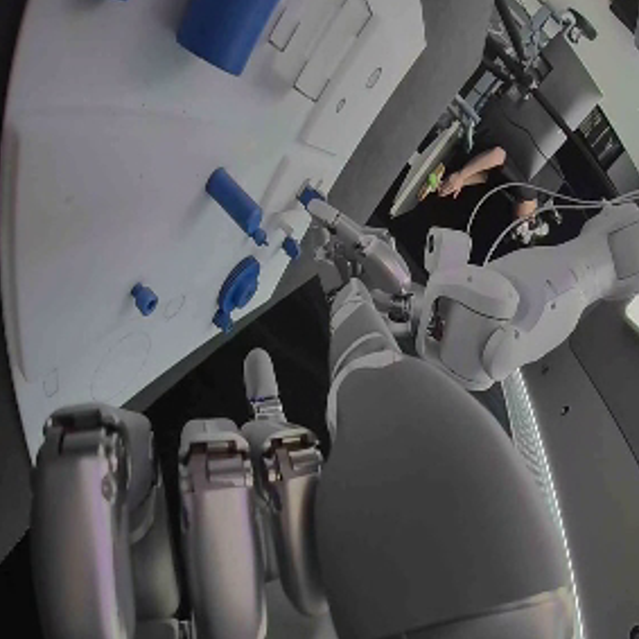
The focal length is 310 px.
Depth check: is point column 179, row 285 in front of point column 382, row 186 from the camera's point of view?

yes

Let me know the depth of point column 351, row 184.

0.506 m

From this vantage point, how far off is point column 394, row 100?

0.404 m

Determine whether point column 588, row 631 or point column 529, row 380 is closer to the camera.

point column 588, row 631

